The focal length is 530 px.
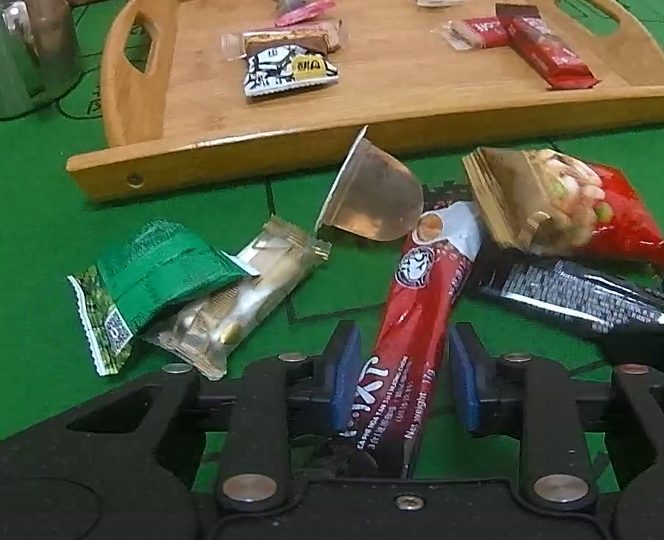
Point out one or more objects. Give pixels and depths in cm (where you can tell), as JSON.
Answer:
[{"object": "steel mug", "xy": [17, 31], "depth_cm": 24.4}, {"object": "gold wrapper", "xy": [248, 297], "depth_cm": 18.9}, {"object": "green packet", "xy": [148, 275], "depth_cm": 18.1}, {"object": "red stick sachet", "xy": [427, 282], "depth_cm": 17.3}, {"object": "jelly cup", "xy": [372, 198], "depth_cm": 20.7}, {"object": "wooden tray", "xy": [382, 144]}]

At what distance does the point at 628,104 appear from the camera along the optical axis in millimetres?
260

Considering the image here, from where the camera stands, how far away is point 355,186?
203 millimetres

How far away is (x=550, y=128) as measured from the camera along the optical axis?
0.264 metres

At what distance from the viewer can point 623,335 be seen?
163 millimetres

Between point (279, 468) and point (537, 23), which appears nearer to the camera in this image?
point (279, 468)

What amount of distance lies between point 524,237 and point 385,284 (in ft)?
0.186

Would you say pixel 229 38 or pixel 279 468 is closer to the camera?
pixel 279 468

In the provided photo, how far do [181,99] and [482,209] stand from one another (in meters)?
0.184

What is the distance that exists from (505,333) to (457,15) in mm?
281

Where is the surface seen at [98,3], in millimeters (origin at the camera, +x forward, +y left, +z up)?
(436, 238, 247)

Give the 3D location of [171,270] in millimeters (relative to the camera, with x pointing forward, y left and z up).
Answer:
(182, 57, -1)

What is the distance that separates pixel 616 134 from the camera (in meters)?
0.275

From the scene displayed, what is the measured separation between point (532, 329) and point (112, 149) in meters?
0.195

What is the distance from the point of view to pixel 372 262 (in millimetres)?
215

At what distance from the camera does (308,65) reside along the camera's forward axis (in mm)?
279

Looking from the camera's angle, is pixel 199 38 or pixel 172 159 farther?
pixel 199 38

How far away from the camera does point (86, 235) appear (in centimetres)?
23.0
